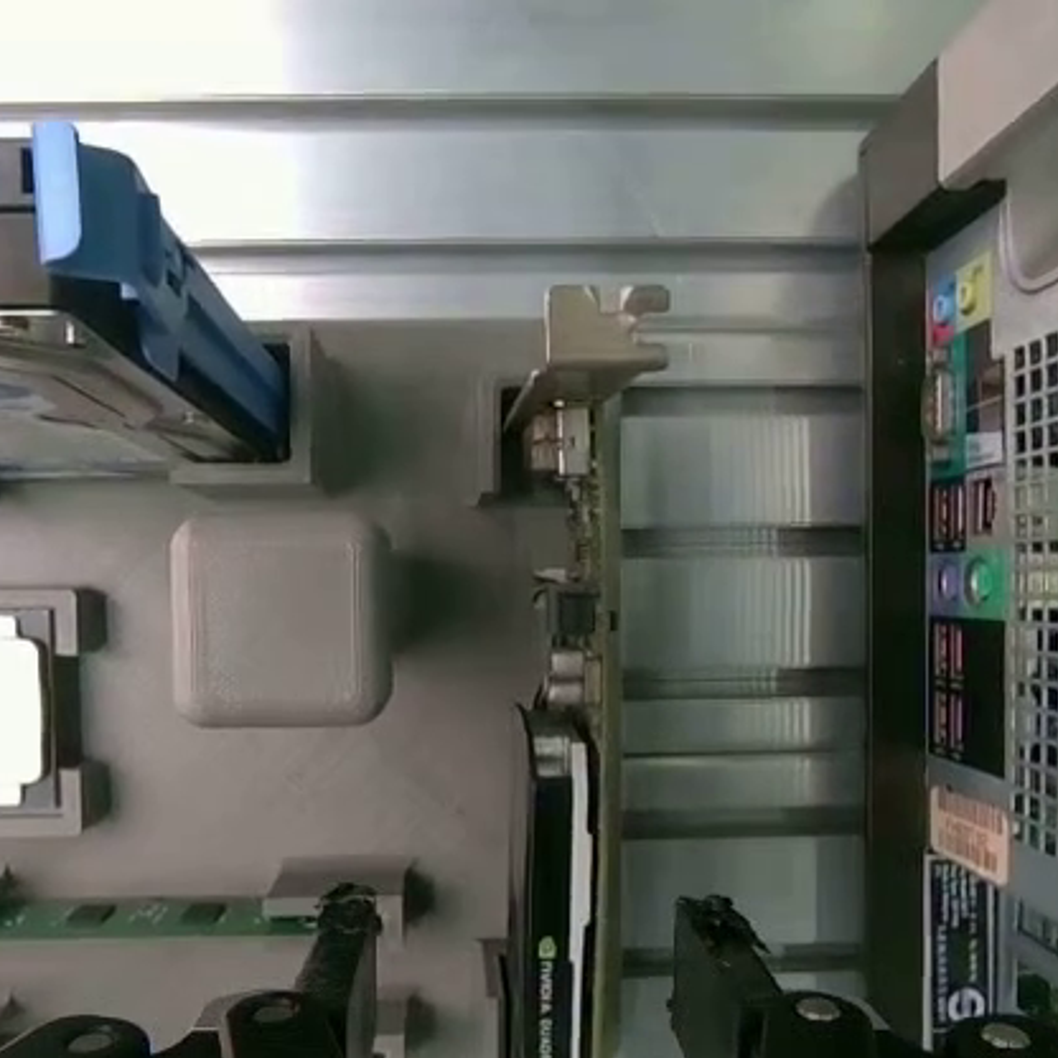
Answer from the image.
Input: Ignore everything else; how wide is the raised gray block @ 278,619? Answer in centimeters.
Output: 3.0 cm.
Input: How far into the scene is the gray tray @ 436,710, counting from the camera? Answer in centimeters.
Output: 27.5 cm.
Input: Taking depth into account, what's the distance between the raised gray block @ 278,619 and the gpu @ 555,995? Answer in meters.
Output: 0.111 m.
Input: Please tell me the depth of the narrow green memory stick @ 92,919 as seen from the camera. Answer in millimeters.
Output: 258 mm.
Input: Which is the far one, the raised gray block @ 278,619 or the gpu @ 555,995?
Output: The gpu.
